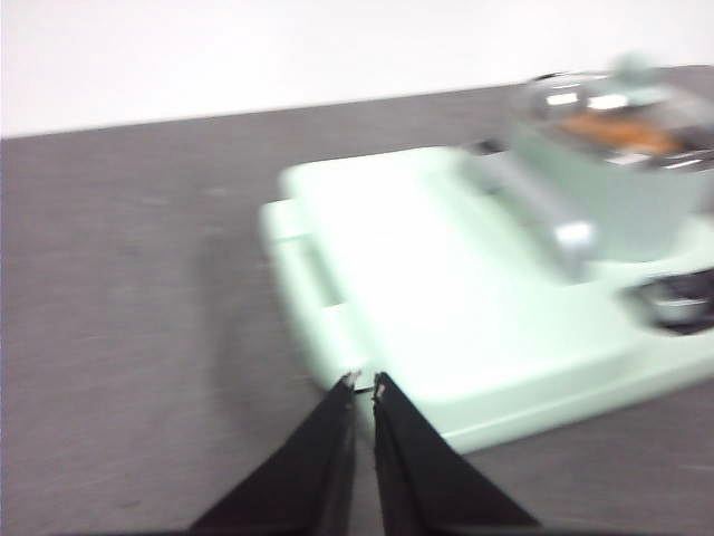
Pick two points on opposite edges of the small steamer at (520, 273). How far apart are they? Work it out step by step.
Physical size ≈ 20.6 cm
Edges: (479, 141), (567, 422)
Size in the image = √((567 - 479)² + (422 - 141)²) = 294 px
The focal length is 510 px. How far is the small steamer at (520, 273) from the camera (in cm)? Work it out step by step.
Depth = focal length × physical size / size in the image = 510 × 20.6 / 294 = 35.7 cm
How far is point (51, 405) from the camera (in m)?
0.34
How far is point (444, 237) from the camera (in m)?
0.35
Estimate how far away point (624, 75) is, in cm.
37.0
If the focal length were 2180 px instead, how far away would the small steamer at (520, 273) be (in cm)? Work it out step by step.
Depth = focal length × physical size / size in the image = 2180 × 20.6 / 294 = 152.7 cm
